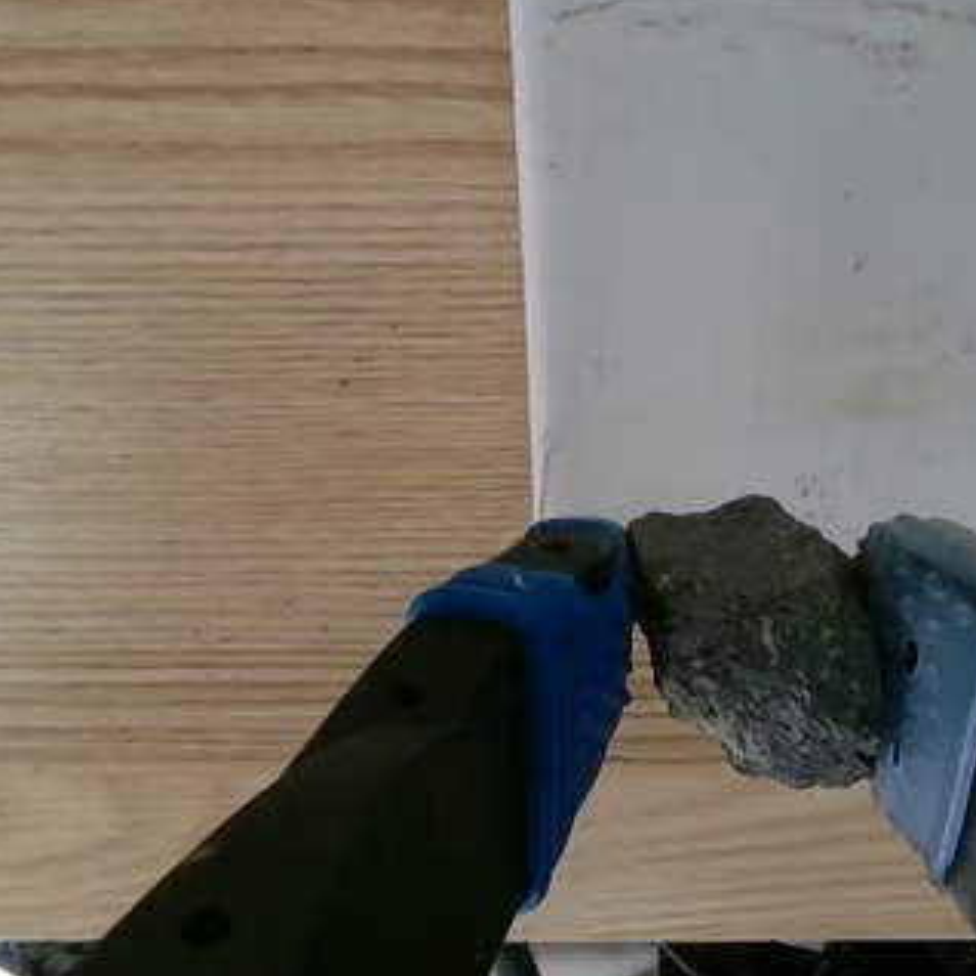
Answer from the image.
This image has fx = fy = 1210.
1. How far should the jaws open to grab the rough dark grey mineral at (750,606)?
Width-wise, the rough dark grey mineral at (750,606) comes in at 0.9 inches.
